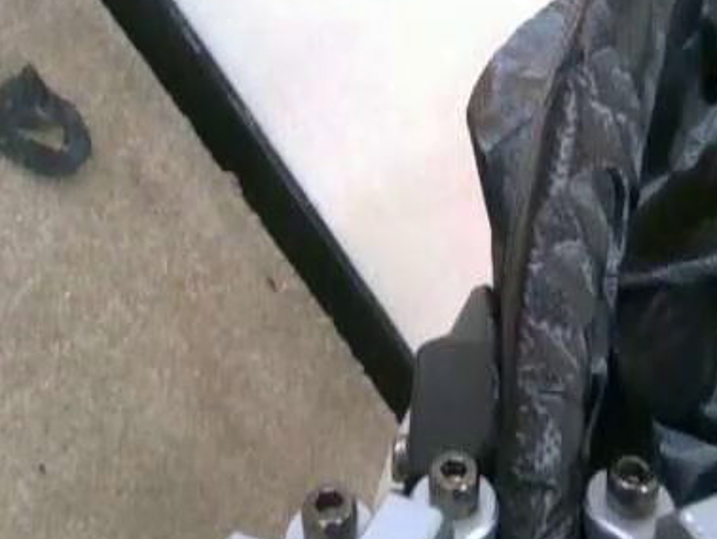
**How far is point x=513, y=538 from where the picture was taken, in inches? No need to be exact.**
3

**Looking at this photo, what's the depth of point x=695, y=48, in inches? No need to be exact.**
5

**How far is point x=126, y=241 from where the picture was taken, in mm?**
489

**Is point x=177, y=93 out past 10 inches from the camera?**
yes

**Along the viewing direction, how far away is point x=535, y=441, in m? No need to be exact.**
0.09

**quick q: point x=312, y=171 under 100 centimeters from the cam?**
yes

